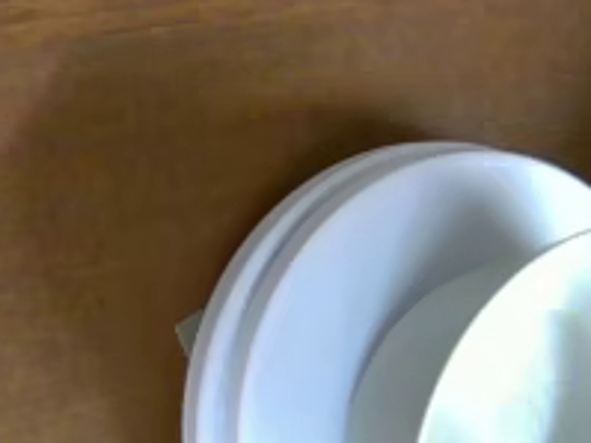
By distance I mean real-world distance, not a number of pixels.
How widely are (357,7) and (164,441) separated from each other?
0.456 ft

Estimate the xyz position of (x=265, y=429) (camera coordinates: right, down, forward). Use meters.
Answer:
(-0.008, 0.052, 0.242)

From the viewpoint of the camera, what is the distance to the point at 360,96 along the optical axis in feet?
0.98

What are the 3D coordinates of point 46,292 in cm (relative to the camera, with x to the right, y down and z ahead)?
(-6.7, 1.9, 25.2)

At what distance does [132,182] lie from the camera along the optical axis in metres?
0.26

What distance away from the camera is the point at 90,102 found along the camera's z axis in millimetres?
259

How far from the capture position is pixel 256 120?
11.15 inches

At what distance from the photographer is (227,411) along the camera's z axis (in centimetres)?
24.5

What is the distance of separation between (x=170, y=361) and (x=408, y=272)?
6.9 cm

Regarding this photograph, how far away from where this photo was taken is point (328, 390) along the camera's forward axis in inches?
9.72

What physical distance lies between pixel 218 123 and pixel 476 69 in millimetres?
89

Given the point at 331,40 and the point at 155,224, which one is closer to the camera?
the point at 155,224

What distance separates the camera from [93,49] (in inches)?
10.24

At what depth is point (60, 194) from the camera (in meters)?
0.25

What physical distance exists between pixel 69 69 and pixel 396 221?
9.4 centimetres

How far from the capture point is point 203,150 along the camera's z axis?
27.5cm

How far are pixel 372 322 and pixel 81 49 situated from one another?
105mm

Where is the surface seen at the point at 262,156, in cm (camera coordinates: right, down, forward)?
(-1.1, -1.8, 28.4)

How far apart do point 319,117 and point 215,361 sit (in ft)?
0.27

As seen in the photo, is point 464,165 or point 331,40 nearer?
point 464,165
